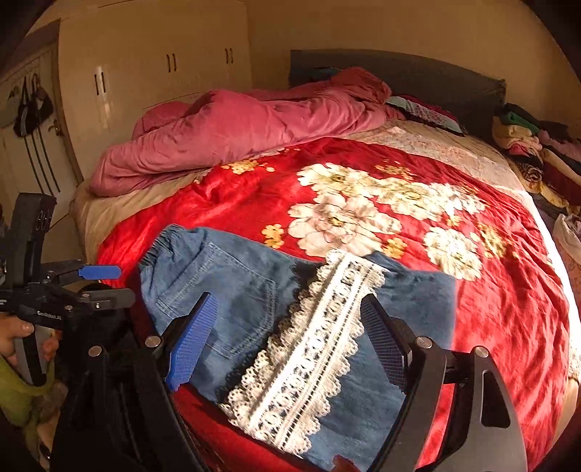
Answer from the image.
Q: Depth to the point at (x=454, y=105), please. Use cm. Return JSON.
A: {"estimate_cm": 118.6}
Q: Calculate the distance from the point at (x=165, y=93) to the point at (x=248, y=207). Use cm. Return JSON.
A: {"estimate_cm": 226.1}
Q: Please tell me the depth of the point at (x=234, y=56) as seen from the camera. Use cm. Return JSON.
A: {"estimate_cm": 201.1}
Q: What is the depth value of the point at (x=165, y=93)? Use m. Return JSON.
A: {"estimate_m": 1.655}
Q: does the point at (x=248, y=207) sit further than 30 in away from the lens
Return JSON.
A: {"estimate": false}
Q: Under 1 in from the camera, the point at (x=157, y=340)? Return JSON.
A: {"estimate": false}
